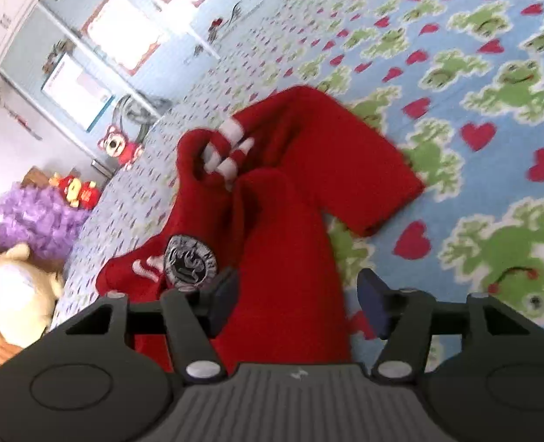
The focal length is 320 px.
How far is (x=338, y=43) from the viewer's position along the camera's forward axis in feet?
1.74

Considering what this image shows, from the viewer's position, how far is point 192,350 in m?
0.07

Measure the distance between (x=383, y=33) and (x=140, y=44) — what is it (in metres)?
2.29

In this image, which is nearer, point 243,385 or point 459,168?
point 243,385

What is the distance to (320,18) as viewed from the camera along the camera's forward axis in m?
0.73

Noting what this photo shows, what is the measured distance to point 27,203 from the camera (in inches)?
57.96

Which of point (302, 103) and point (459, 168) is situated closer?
point (459, 168)

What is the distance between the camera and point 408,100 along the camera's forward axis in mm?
293

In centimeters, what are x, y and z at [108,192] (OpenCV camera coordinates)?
(-91.2, -14.3, 164.9)

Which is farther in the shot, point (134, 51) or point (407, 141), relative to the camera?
point (134, 51)

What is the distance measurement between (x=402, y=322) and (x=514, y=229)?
5.42 inches

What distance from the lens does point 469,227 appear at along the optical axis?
7.08 inches

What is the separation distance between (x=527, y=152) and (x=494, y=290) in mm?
101

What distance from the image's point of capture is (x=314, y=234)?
0.27m

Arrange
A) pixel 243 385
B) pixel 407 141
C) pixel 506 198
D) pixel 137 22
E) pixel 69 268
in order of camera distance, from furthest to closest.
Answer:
1. pixel 137 22
2. pixel 69 268
3. pixel 407 141
4. pixel 506 198
5. pixel 243 385

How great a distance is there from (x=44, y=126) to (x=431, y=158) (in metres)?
2.90

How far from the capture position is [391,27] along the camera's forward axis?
0.42 m

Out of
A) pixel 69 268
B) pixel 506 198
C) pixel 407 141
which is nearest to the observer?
pixel 506 198

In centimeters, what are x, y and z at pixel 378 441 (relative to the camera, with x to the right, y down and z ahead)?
(1.5, 3.4, 3.9)

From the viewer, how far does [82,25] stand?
74.04 inches

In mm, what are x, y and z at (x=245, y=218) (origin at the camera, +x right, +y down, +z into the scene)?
(-28, -2, 336)

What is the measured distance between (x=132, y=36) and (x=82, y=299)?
2061 millimetres

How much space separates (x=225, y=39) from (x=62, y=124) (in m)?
1.57
